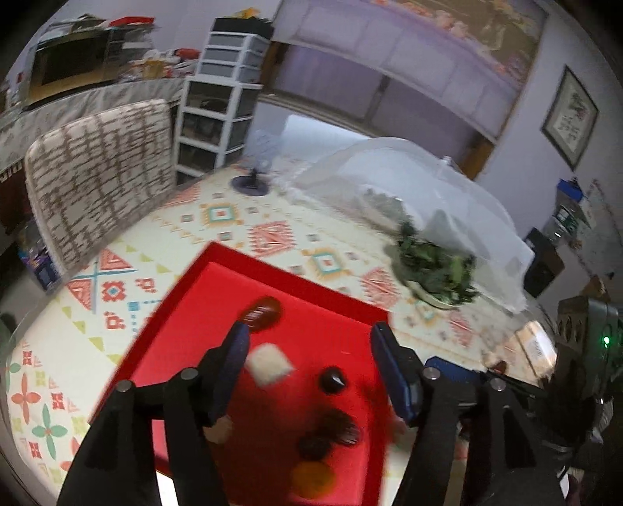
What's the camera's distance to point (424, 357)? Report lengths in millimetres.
288 mm
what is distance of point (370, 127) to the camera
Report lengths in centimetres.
132.6 cm
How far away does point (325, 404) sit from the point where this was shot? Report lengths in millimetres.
202 mm
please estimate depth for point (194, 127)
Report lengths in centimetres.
115.9 cm
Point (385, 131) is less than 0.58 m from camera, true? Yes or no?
No
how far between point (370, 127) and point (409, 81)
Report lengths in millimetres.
422 mm
